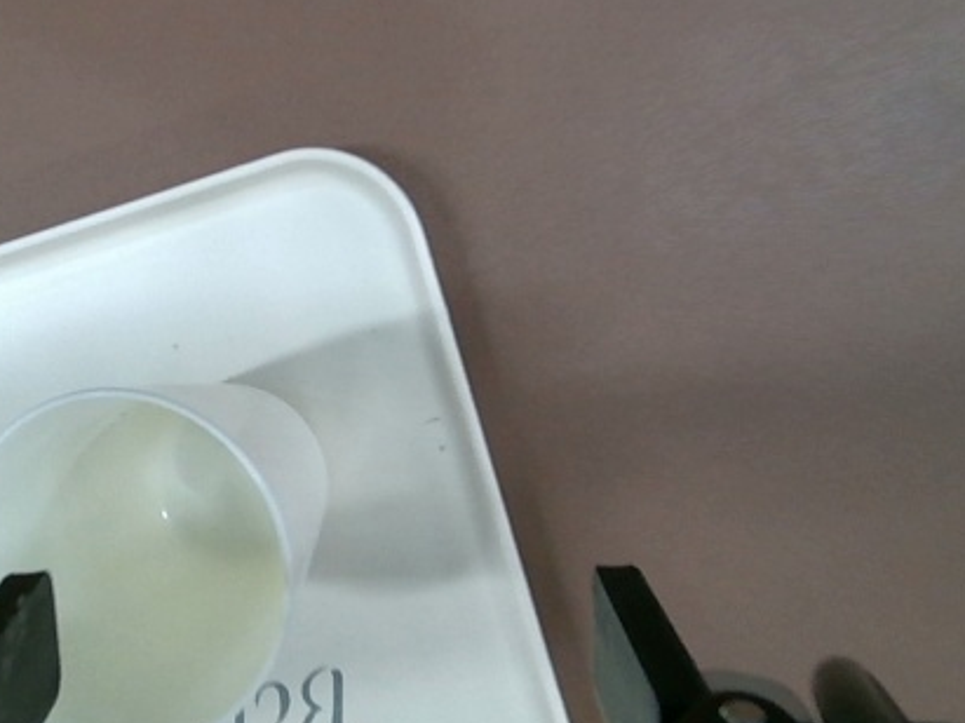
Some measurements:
### How far am I from the tray near (214, 275), measured at the fingertips in cm?
~12.6 centimetres.

